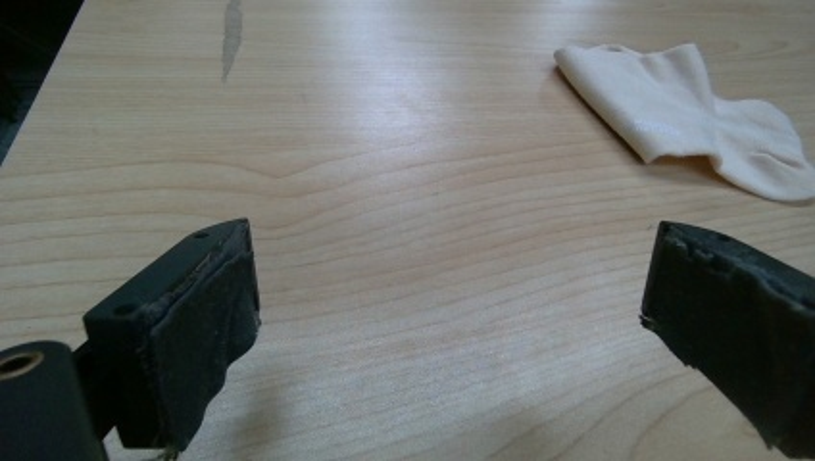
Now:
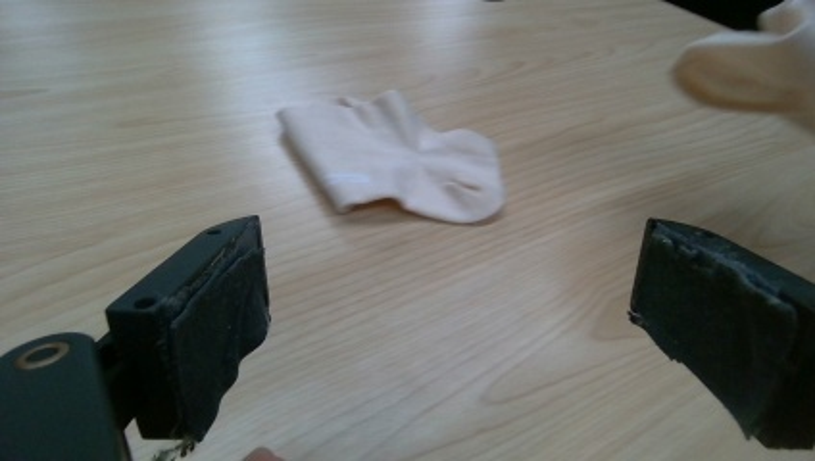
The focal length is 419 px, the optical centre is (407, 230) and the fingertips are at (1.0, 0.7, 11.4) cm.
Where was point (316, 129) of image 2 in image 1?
[606, 73]
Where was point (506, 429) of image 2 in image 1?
out of view
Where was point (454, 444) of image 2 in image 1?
out of view
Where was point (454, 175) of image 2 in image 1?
[764, 147]
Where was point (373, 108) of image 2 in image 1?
[665, 61]
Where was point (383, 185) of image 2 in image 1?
[700, 141]
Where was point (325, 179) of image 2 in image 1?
[632, 124]
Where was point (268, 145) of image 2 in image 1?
[543, 82]
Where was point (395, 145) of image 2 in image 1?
[688, 103]
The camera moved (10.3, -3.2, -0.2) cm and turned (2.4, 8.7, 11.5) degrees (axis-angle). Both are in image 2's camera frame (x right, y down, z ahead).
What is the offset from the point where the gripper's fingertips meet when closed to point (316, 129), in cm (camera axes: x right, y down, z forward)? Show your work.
Same point in image 1: (606, 73)
Lens distortion: small
Corrected for the turn = (606, 73) rotated by (-2.4, -8.7, -11.5) degrees = (500, 72)
Shift in x = 500 − 316 = 184 px
Pixels from centre = 500 − 407 = 93 px
Depth = (focal length × move right − pixels from centre × move ahead) / shift = (419 × 10.3 − 93 × (-0.2)) / 184 = (4315.7 − (-18.6)) / 184 = 4334.3 / 184 = 23.6 cm
Right of the camera = (x − centre x) × depth / focal length = (316 − 407) × 23.6 / 419 = -5.1 cm
Down from the camera = (y − centre y) × depth / focal length = (129 − 230) × 23.6 / 419 = -5.7 cm
Offset = (right, down, depth) − fingertips = (-5.1, -5.7, 23.6) − (1.0, 0.7, 11.4) = (-6.1, -6.4, 12.2) cm
Between the fingers? no
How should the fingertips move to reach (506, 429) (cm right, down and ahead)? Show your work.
Same point in image 1: out of view, so can't triangulate
Depth by eye ≈ 14.4 cm
Right of the camera = (x − centre x) × depth / focal length = (506 − 407) × 14.4 / 419 = 3.4 cm
Down from the camera = (y − centre y) × depth / focal length = (429 − 230) × 14.4 / 419 = 6.8 cm
Offset = (right, down, depth) − fingertips = (3.4, 6.8, 14.4) − (1.0, 0.7, 11.4) = (2.4, 6.1, 3.0) cm
Between the fingers? no
